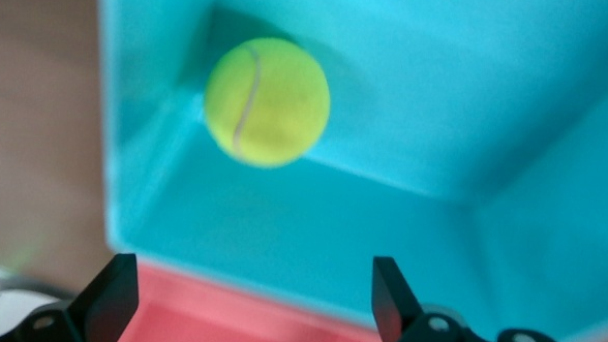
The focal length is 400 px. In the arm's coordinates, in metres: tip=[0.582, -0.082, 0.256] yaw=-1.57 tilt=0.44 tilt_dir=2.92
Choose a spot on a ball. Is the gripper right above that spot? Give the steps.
Ball: pixel (267, 102)
Going straight down, the gripper lands at: (278, 149)
Offset right in the image ≈ -0.006 m
Offset up in the image ≈ 0.028 m
Image right, in the arm's axes = (cos(yaw), sin(yaw)) = (cos(-1.57), sin(-1.57)) = (0.001, -1.000)
Image up, in the arm's axes = (-sin(yaw), cos(yaw)) = (1.000, 0.001)
Move = offset right × image right + offset up × image up = -0.006 × (0.001, -1.000) + 0.028 × (1.000, 0.001) = (0.028, 0.006) m
New position = tip + move = (0.582, -0.082) + (0.028, 0.006) = (0.610, -0.076) m
Length of the move = √(0.028² + 0.006²) = 0.029 m
Lined up (within 0.02 m)? 0.029 ≥ 0.02, so no
